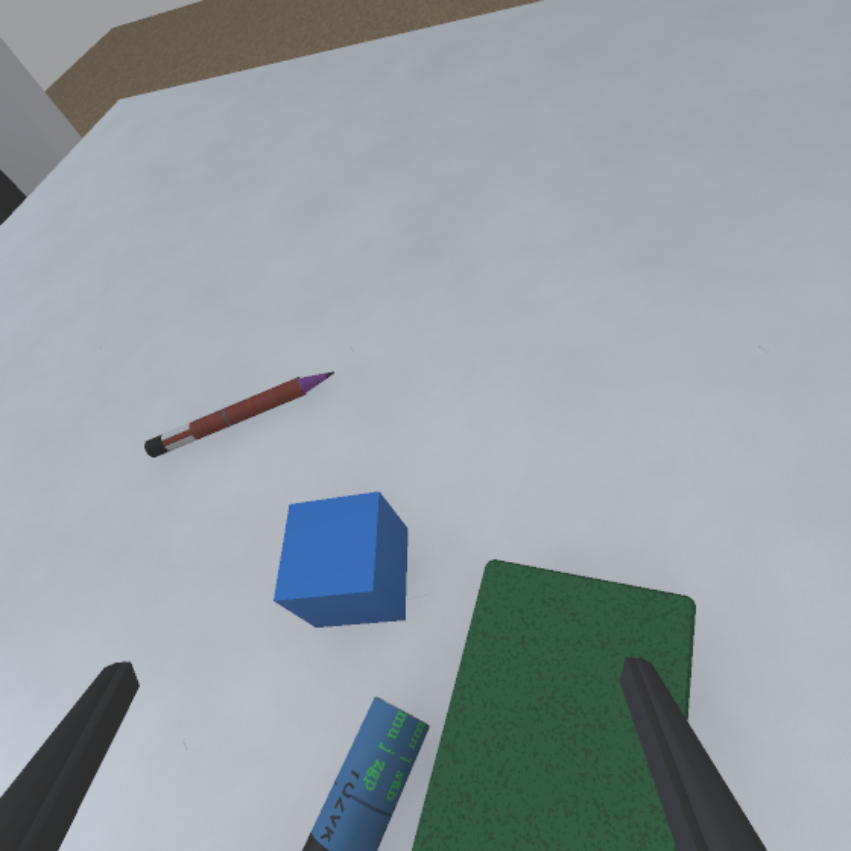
how far is the sponge at [553, 718] off the gripper centerline, left or right in millimetres? Return JSON. Use signs: + is left.
Answer:
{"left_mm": -44}
how far is the pen off the gripper centerline, left or right in millimetres? Return JSON. Count left as positive.
Answer:
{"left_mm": 94}
how far is the block at [344, 561] off the gripper centerline, left or right in millimetres? Return JSON. Count left as positive.
Answer:
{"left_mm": 20}
how far is point [599, 635] off the gripper centerline, left or right in millimetres? Return JSON. Positive means left.
Answer:
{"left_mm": -59}
how far is the battery off the gripper centerline, left or right in millimetres? Return JSON. Positive means left.
Answer:
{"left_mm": 8}
how far is point [526, 599] off the gripper centerline, left or right in millimetres? Return JSON. Positive means left.
Answer:
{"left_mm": -40}
Is point [215, 354] left or right of the gripper, and by how much in millimetres? Return JSON. Use signs: + is left.
Answer:
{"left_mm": 121}
